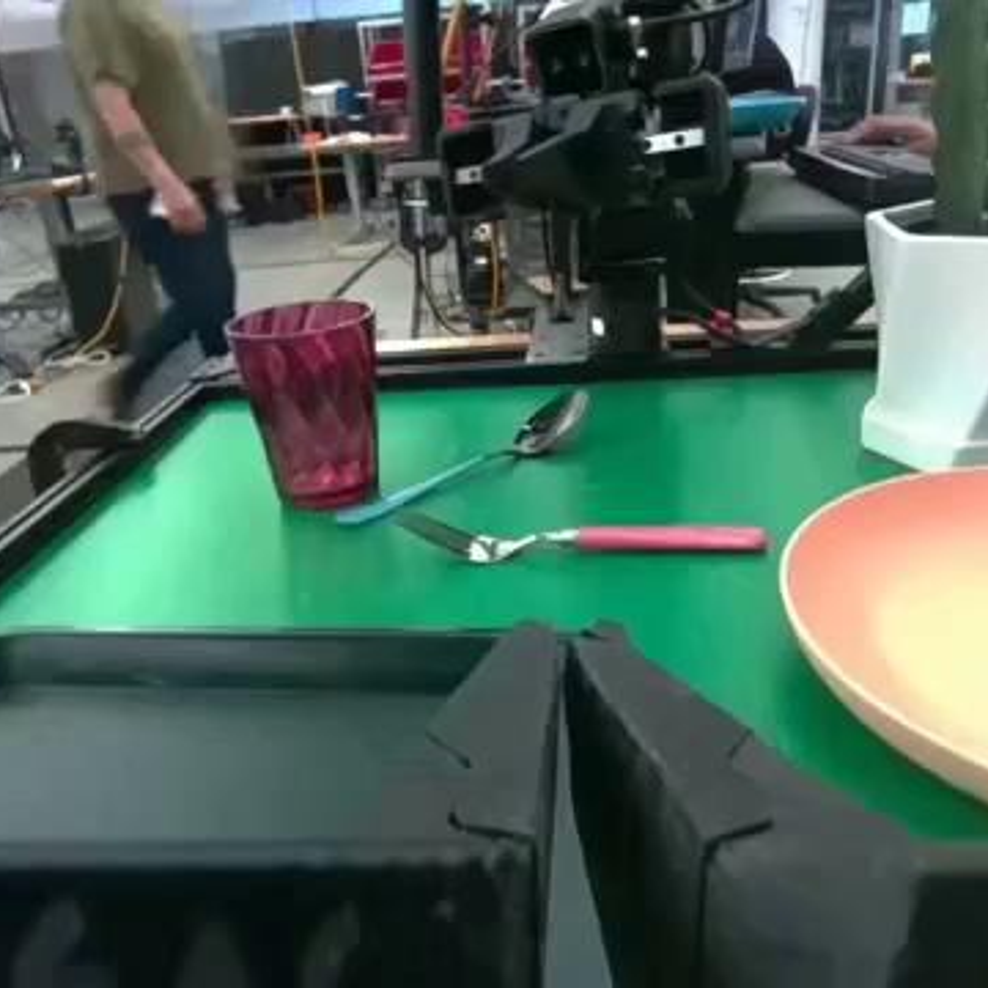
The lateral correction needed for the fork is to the right.
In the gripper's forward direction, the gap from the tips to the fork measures 317 millimeters.
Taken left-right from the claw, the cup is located 102 millimeters to the left.
